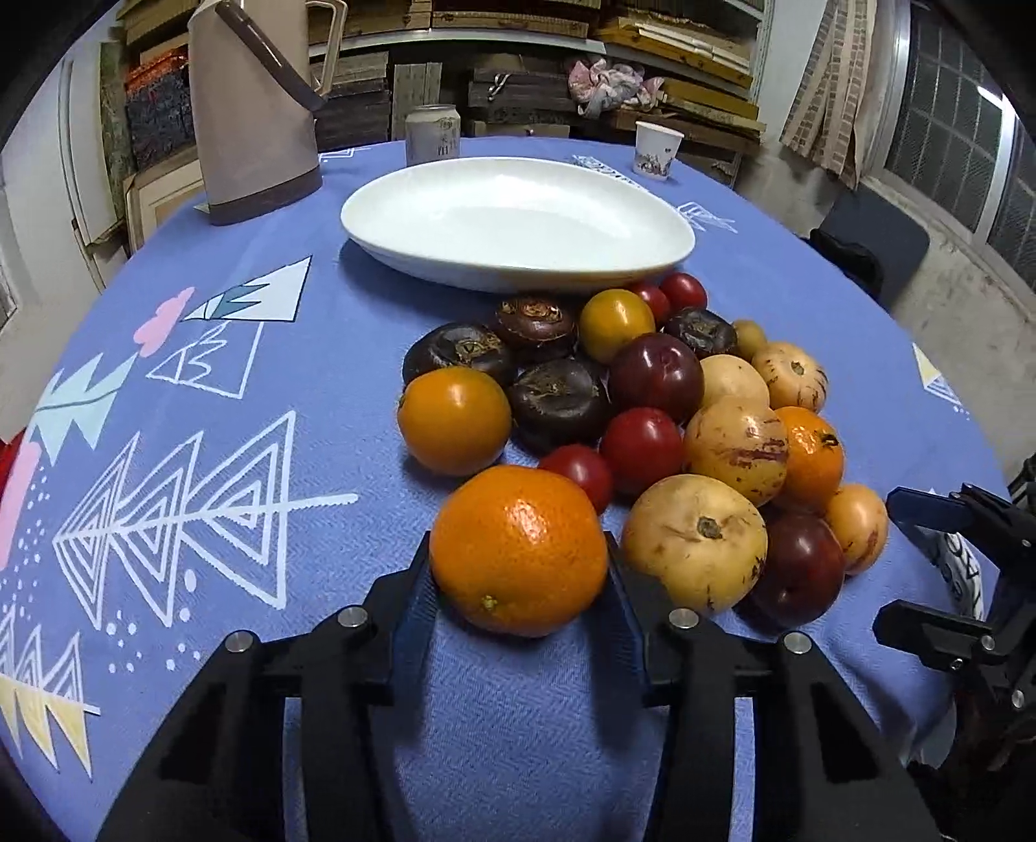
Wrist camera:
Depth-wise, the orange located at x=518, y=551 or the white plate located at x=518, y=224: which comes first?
orange

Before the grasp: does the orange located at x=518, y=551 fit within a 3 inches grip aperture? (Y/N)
Y

